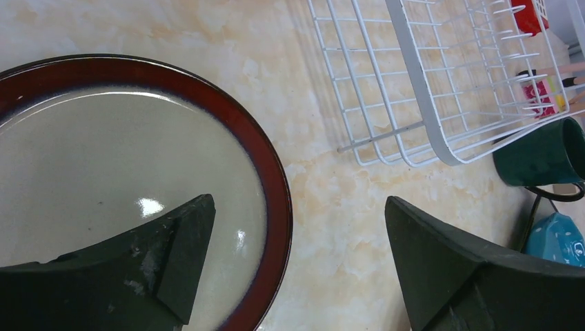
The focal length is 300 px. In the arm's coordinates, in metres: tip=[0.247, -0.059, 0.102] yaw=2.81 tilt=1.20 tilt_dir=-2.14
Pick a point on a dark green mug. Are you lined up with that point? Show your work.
Dark green mug: at (541, 160)
Spot straight below the gripper: (240, 217)
Error right in the picture ≈ 0.387 m
Error up in the picture ≈ 0.087 m
Picture right, in the arm's axes = (cos(yaw), sin(yaw)) = (cos(2.81), sin(2.81)) = (-0.946, 0.326)
Picture up, in the arm's axes = (-sin(yaw), cos(yaw)) = (-0.326, -0.946)
Move = error right × picture right + error up × picture up = 0.387 × (-0.946, 0.326) + 0.087 × (-0.326, -0.946) = (-0.394, 0.044) m
Target = tip + move = (0.247, -0.059) + (-0.394, 0.044) = (-0.147, -0.015) m
Length of the move = √((-0.394)² + 0.044²) = 0.396 m
Lined up (within 0.02 m)? 0.396 ≥ 0.02, so no
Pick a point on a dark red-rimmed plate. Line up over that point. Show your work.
Dark red-rimmed plate: at (116, 147)
Spot straight below the gripper: (240, 217)
Error right in the picture ≈ -0.084 m
Error up in the picture ≈ 0.038 m
Picture right, in the arm's axes = (cos(yaw), sin(yaw)) = (cos(2.81), sin(2.81)) = (-0.946, 0.326)
Picture up, in the arm's axes = (-sin(yaw), cos(yaw)) = (-0.326, -0.946)
Move = error right × picture right + error up × picture up = -0.084 × (-0.946, 0.326) + 0.038 × (-0.326, -0.946) = (0.067, -0.063) m
Target = tip + move = (0.247, -0.059) + (0.067, -0.063) = (0.314, -0.122) m
Length of the move = √(0.067² + (-0.063)²) = 0.092 m
Lined up before moving (within 0.02 m)? 0.092 ≥ 0.02, so no
